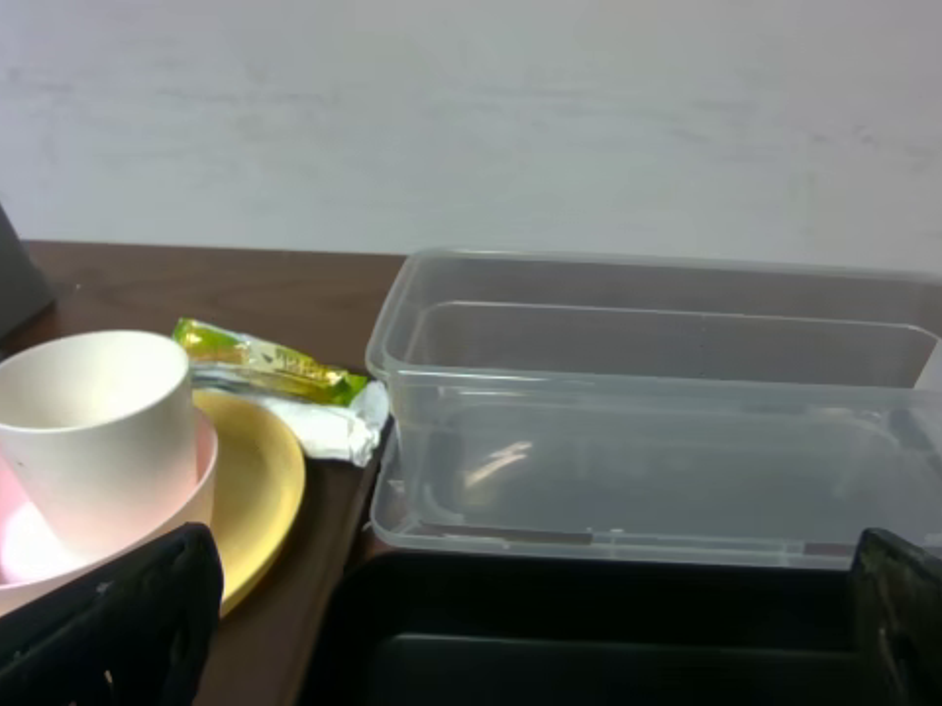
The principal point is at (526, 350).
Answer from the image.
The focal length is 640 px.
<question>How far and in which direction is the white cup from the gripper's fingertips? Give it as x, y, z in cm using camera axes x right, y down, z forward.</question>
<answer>(-16.6, -0.1, 13.7)</answer>
